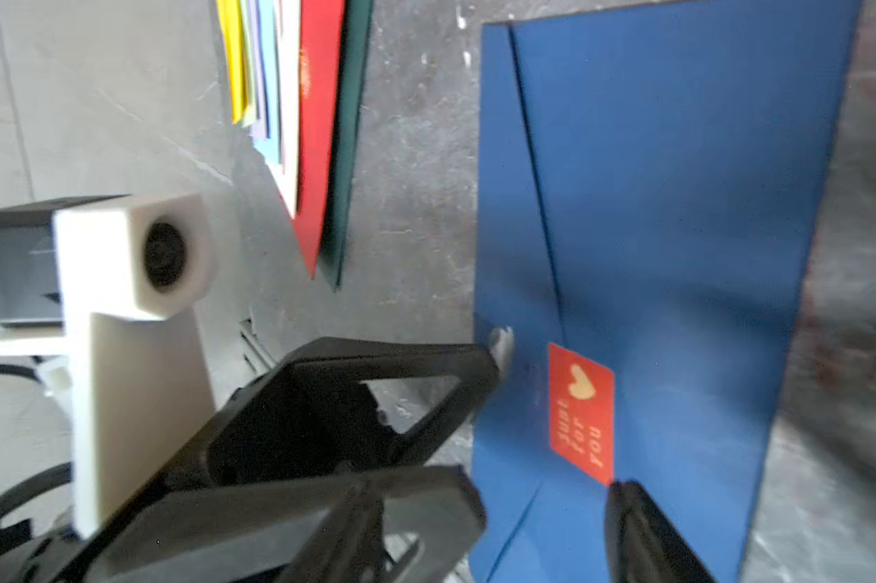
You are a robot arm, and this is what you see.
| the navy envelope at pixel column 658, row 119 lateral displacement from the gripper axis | 3.8 cm right |
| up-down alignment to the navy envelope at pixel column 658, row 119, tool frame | 5.9 cm up |
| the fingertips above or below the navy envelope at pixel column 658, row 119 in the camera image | below |
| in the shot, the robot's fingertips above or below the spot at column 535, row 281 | below |
